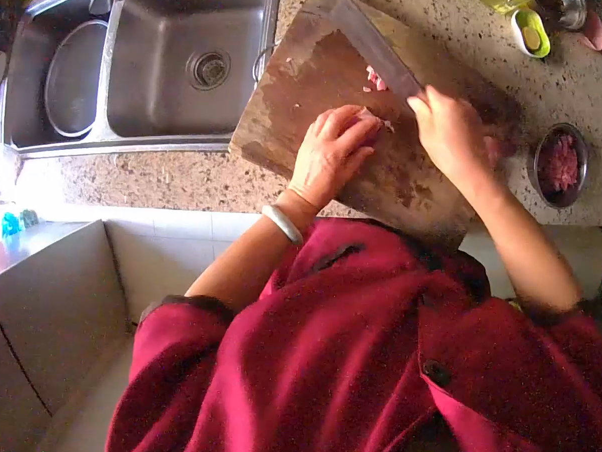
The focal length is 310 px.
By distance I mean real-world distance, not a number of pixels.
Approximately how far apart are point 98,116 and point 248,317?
491 mm

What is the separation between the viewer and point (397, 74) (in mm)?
380

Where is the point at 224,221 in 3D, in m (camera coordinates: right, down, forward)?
(-0.318, -0.018, 1.244)

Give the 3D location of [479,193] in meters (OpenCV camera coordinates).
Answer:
(0.172, -0.030, 0.262)

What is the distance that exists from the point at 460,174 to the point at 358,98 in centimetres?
19.6

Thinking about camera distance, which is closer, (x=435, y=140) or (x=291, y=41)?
(x=435, y=140)

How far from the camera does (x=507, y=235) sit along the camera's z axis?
0.260m

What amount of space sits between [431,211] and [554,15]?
484 millimetres

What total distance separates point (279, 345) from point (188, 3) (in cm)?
72.8

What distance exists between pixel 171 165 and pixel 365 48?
34.8cm

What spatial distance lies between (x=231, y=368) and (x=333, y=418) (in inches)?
3.07

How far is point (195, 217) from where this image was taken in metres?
1.234

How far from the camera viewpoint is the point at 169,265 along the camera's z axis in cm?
132.4

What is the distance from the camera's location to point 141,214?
1207mm

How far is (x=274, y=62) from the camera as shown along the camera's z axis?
38.5 centimetres

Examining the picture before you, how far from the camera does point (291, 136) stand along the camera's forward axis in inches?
16.34

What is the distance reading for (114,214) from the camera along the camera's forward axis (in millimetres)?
1192

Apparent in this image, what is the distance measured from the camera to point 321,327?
0.210 meters

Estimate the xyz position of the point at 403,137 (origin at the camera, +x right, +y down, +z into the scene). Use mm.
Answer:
(145, -126, 411)
